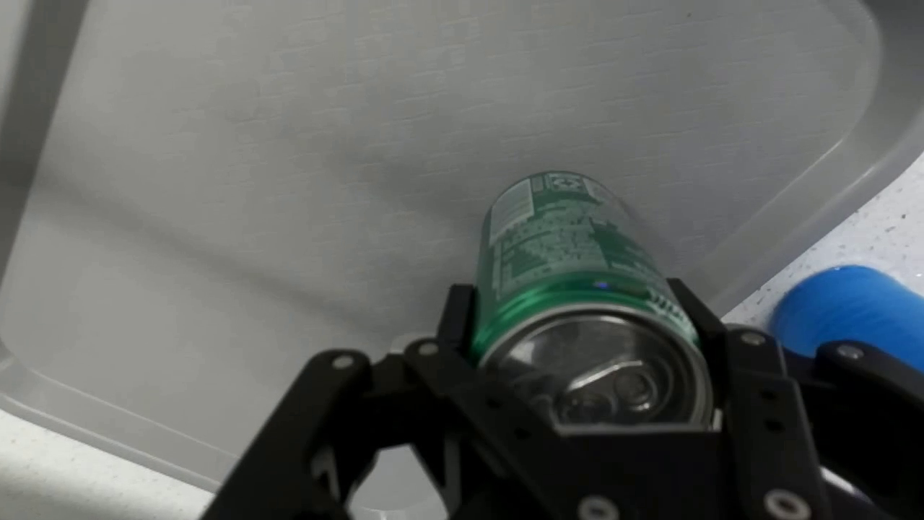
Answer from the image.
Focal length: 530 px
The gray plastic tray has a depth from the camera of 234 mm.
